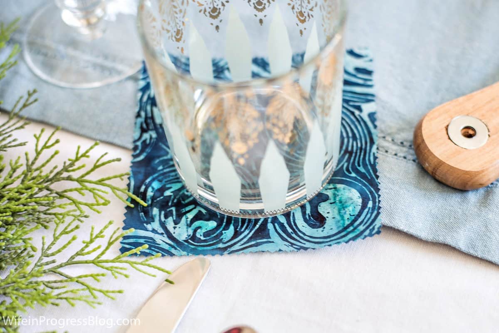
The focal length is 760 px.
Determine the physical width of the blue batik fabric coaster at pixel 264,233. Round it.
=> 4 in
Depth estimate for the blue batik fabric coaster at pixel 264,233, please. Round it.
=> 13 in
